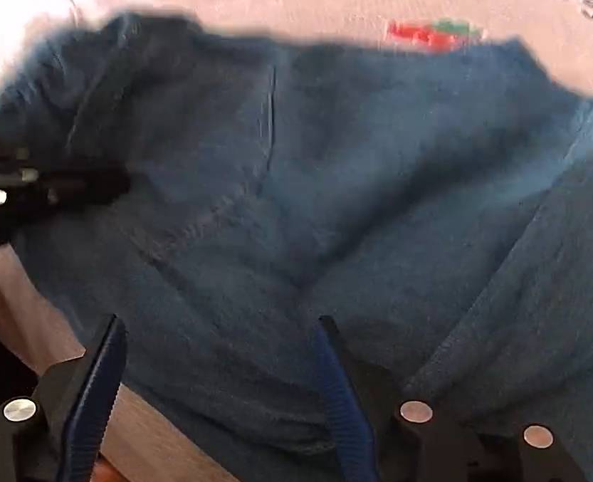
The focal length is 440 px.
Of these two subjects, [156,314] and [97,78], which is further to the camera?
[97,78]

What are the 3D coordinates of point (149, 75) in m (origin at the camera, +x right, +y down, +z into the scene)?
(-0.068, -0.079, 0.189)

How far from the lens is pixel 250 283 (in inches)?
5.71

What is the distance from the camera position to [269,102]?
7.00 inches

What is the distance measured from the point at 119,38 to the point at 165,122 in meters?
0.057

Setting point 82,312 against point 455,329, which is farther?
point 82,312

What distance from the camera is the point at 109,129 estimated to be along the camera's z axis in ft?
0.598

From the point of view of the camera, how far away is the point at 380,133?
160 mm

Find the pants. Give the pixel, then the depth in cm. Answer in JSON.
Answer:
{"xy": [364, 213], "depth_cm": 14.8}

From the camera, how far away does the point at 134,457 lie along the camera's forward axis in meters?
0.153

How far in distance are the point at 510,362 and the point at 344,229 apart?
7.0 cm

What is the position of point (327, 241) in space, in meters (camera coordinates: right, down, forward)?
(0.011, 0.000, 0.147)

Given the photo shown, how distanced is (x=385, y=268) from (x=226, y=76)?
0.384 feet

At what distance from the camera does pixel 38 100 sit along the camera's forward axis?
183 mm

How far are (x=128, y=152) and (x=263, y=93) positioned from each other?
0.065 m

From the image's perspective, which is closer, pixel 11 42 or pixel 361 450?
pixel 361 450

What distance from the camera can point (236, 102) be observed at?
0.598ft

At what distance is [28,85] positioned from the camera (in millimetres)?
186
